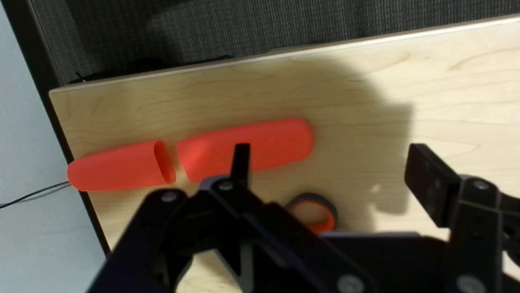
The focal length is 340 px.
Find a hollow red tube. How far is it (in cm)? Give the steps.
Position in the image: (114, 168)
Endpoints: (116, 148), (123, 189)
Span in the image = sqrt((123 - 116)^2 + (189 - 148)^2) = 42 px
Actual span ≈ 3.9 cm
Depth = focal length * actual span / span in the image = 340 * 3.9 / 42 = 31.6 cm
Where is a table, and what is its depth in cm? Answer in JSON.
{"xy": [479, 99], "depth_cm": 24.6}
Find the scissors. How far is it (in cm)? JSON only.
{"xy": [325, 224], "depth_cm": 30.3}
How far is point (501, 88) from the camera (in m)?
0.240
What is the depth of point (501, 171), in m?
0.261
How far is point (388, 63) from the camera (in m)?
0.250
